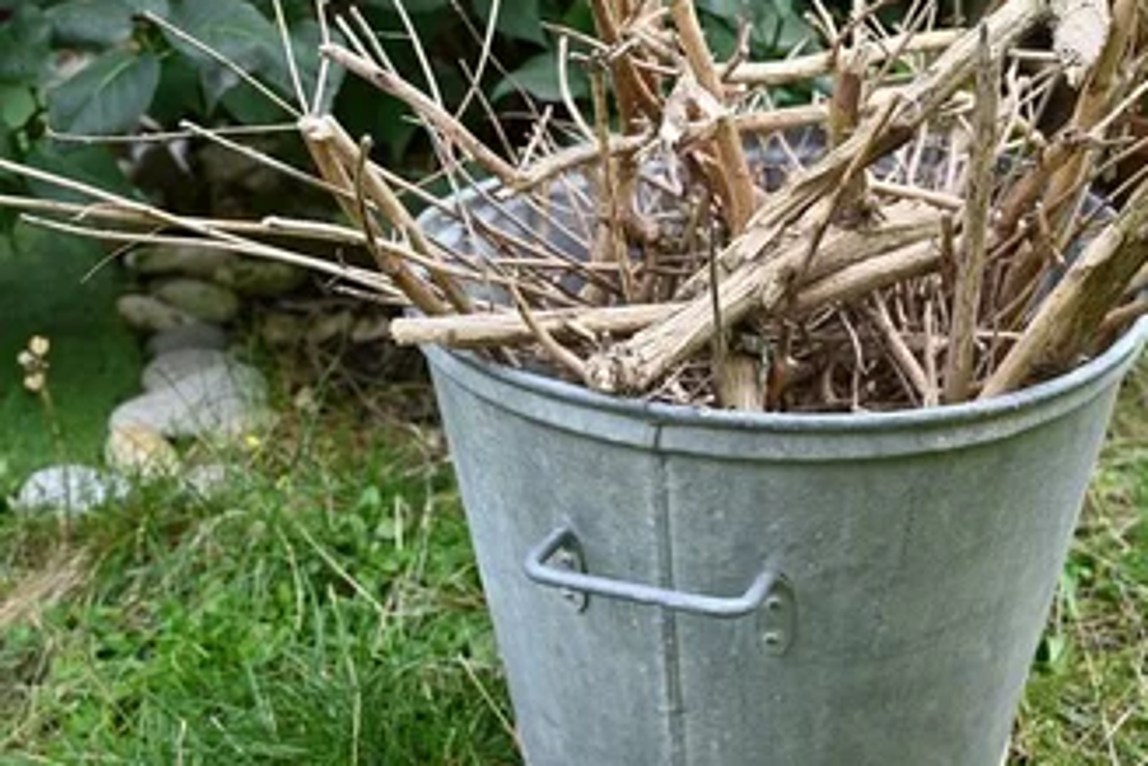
which of the bucket rim at (799, 424) and the white stone at (201, 403) does the camera see from farther away
=> The white stone.
What is the direct line distance between the metal bucket handle at (677, 599) and the bucket rim at (799, 424)?
=> 10.4 cm.
Let me know the length of the metal bucket handle.
=> 13.1 cm.
From end to end, how long is the bucket rim at (799, 424)?
=> 34.1 cm.
How long do you think the white stone at (201, 403) is?
=> 11.4 cm.
